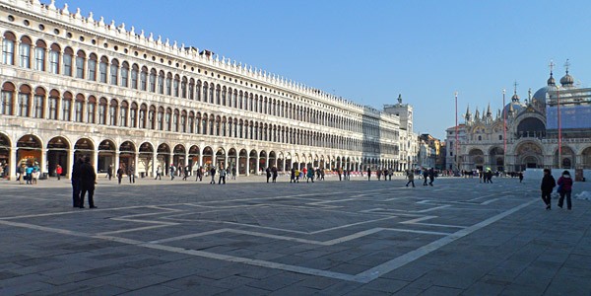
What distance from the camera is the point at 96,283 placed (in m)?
5.38

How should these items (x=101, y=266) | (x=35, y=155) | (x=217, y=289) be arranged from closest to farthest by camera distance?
(x=217, y=289), (x=101, y=266), (x=35, y=155)

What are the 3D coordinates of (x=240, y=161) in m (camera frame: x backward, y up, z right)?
(-60.34, -1.72, -7.09)

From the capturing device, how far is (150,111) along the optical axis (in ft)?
152

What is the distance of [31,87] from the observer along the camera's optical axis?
35625mm

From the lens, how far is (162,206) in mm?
15359

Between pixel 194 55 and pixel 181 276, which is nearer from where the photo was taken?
pixel 181 276

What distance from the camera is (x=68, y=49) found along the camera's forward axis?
3850 centimetres

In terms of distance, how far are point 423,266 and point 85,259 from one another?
4879mm

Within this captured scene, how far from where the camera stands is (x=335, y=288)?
539 centimetres

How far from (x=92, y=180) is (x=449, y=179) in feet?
184

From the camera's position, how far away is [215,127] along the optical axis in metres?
54.7

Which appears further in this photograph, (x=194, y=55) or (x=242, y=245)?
(x=194, y=55)

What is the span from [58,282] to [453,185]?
3618 cm

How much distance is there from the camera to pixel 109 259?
6805 millimetres

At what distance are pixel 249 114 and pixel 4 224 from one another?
165 feet

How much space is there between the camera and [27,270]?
5.93m

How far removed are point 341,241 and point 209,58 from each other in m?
47.5

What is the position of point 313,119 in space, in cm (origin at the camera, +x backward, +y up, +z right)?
(-7400, 447, 290)

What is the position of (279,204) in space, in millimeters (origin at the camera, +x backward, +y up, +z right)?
(-16891, -2056, -590)

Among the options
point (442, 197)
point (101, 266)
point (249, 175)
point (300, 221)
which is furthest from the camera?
point (249, 175)

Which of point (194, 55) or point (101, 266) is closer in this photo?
point (101, 266)

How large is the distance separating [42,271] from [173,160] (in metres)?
45.7
